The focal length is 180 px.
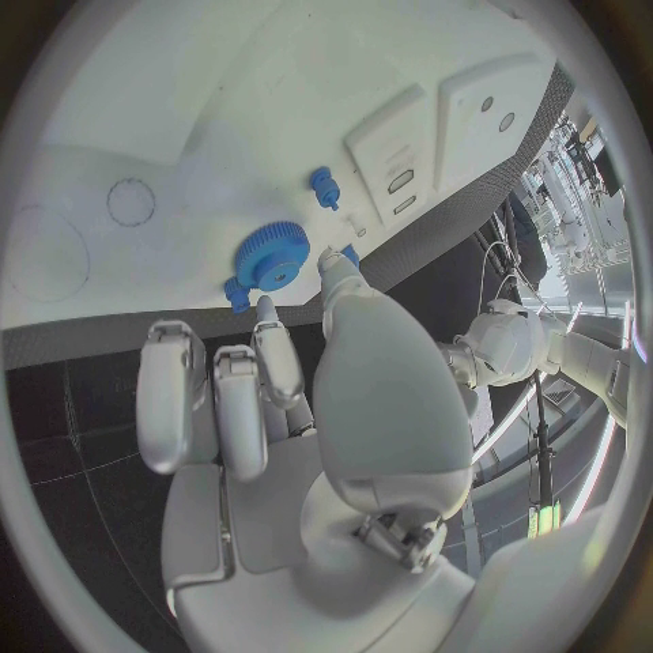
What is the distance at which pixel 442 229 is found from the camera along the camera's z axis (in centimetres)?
28.7

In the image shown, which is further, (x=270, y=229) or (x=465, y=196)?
(x=465, y=196)

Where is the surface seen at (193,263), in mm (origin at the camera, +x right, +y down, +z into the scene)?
(-87, -34, 106)

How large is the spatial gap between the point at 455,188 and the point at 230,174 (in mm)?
240

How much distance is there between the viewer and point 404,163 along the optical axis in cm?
10.2

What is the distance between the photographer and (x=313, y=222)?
0.14m

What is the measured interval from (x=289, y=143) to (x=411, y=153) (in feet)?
0.28

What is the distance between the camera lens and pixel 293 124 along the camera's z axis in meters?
0.06

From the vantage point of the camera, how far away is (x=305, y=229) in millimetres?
140

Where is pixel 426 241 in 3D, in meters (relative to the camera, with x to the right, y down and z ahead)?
(0.211, -0.133, 0.313)

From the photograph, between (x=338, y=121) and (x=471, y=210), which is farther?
(x=471, y=210)

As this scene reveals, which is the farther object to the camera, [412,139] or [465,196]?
[465,196]

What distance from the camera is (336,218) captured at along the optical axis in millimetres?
145

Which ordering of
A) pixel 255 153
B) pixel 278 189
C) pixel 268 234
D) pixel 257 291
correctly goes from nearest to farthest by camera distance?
1. pixel 255 153
2. pixel 278 189
3. pixel 268 234
4. pixel 257 291

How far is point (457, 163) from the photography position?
115 mm

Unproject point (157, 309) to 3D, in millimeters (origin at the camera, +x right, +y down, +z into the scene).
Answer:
(-138, -11, 118)

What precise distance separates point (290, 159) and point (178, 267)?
0.297 ft

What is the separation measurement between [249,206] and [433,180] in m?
0.16

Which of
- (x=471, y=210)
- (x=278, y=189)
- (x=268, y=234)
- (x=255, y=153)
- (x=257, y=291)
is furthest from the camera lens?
(x=471, y=210)

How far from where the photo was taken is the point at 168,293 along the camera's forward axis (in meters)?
0.11

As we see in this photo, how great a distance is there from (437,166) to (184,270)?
211mm

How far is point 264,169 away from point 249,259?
0.172 feet

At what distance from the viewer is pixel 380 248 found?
251mm
